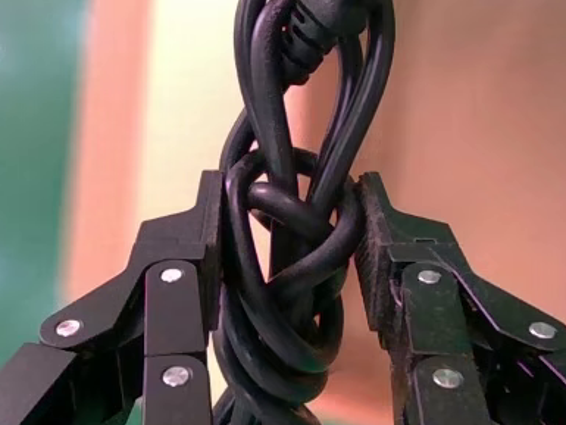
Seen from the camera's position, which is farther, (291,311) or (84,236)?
(84,236)

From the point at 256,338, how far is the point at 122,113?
311 mm

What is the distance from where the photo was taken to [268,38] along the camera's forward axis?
150 mm

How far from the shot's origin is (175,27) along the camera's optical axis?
0.400 meters

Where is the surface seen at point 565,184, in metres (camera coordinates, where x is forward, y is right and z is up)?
(0.288, 0.125, 0.013)

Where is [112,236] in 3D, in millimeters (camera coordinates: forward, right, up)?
(431, -116, -16)

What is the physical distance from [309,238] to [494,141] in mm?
181

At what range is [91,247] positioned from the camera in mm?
440

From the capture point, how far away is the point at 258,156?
0.524 feet

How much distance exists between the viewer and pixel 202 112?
1.256 feet

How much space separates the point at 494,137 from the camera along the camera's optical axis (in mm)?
304

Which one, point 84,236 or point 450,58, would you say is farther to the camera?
point 84,236

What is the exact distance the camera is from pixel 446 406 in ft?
0.311

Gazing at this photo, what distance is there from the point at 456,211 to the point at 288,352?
0.616 ft

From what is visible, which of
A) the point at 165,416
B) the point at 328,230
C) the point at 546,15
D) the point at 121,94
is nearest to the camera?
the point at 165,416

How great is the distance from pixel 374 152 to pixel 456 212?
0.174 ft

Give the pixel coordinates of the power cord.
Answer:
(300, 168)

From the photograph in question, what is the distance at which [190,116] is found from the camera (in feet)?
1.274
